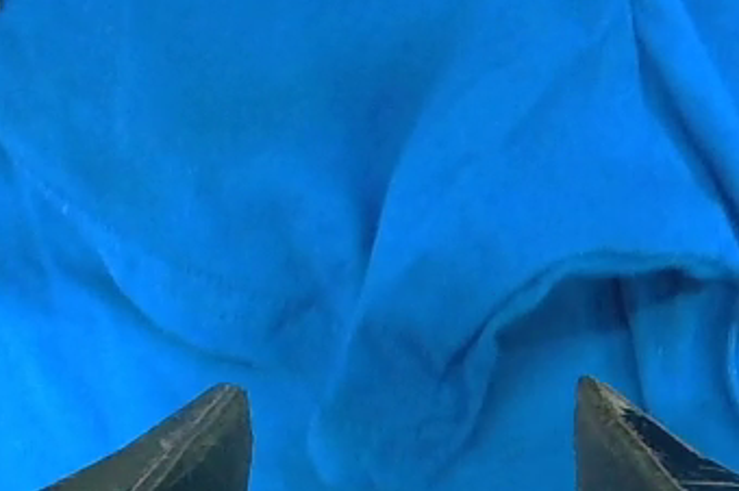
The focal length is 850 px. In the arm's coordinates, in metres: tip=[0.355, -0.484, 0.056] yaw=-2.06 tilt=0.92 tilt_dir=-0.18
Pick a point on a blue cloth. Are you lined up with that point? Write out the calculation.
Blue cloth: at (398, 105)
Spot straight below the gripper: (450, 392)
Offset right in the image ≈ -0.010 m
Offset up in the image ≈ 0.058 m
Image right, in the arm's axes = (cos(yaw), sin(yaw)) = (cos(-2.06), sin(-2.06)) = (-0.470, -0.883)
Image up, in the arm's axes = (-sin(yaw), cos(yaw)) = (0.883, -0.470)
Move = offset right × image right + offset up × image up = -0.010 × (-0.470, -0.883) + 0.058 × (0.883, -0.470) = (0.056, -0.018) m
Goal = tip + move = (0.355, -0.484) + (0.056, -0.018) = (0.411, -0.502) m
Length of the move = √(0.056² + (-0.018)²) = 0.059 m
Lined up (within 0.02 m)? 0.059 ≥ 0.02, so no
